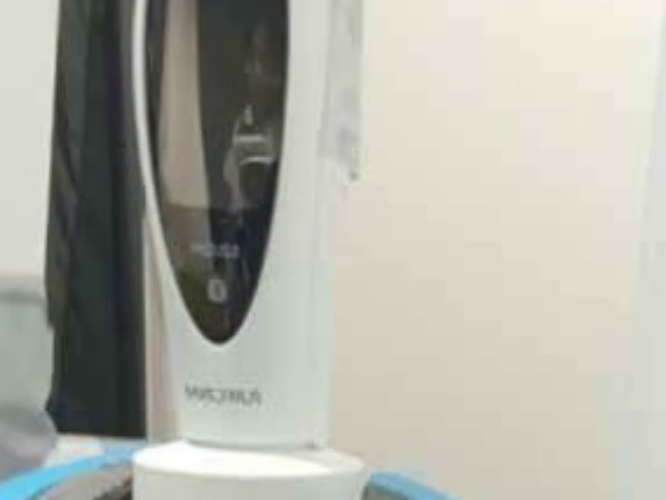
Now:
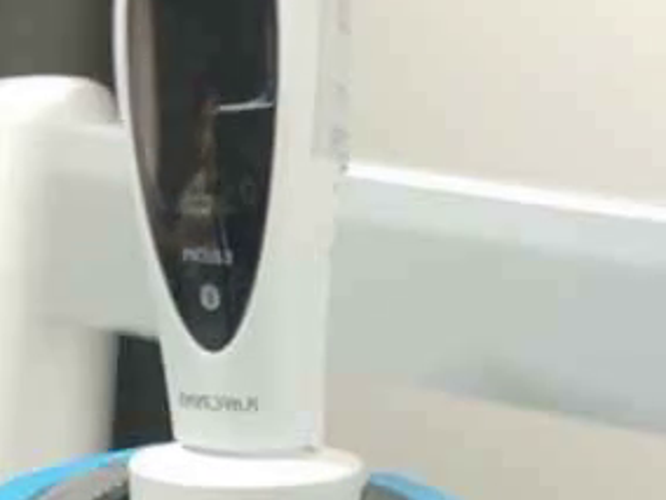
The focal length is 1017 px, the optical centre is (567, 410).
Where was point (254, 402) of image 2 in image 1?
moved
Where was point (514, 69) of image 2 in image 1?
[408, 69]
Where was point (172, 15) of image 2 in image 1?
moved
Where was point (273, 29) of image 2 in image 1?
moved
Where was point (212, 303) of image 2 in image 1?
moved
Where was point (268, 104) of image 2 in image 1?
moved
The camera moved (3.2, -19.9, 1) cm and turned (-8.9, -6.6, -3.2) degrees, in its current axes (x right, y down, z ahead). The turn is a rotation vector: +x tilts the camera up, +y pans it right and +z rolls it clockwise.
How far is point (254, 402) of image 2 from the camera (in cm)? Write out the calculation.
Match in image 1: it moved, so can't triangulate
Depth ≈ 11.6 cm
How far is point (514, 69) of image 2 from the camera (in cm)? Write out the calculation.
Match in image 1: (408, 69)
Lens distortion: small
With the camera's turn undone = (408, 69) rotated by (8.9, 6.6, 3.2) degrees = (545, -119)
Shift in y = -119 − 69 = -188 px
Pixels from centre = -119 − 410 = -529 px
Depth = (focal length × move down − pixels from centre × move ahead) / shift = (1017 × (-19.9) − (-529) × 1) / (-188) = (-20238.3 − (-529)) / (-188) = -19709.3 / (-188) = 104.8 cm
